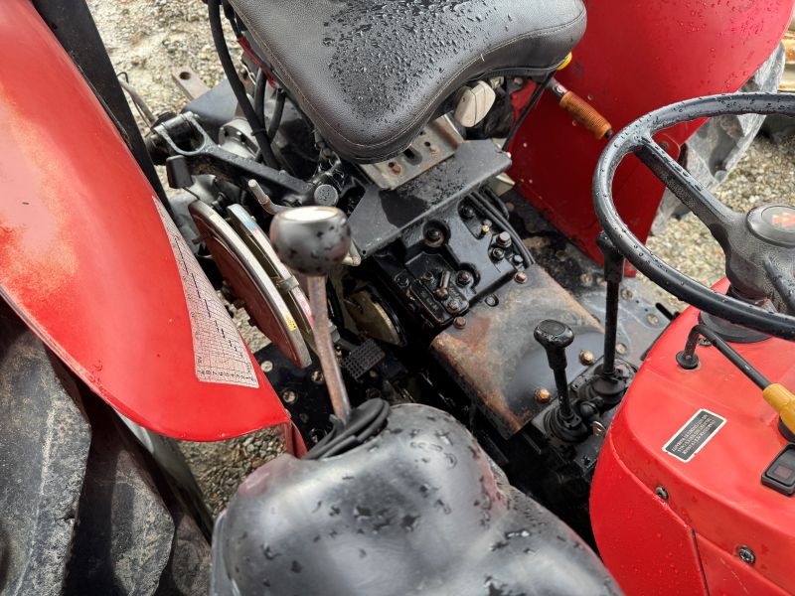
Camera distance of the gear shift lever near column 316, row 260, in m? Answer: Approximately 0.818 m.
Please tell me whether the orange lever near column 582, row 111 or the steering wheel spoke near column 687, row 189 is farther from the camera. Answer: The farther one is the orange lever.
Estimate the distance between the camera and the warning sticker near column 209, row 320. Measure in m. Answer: Somewhere near 1.196 m.
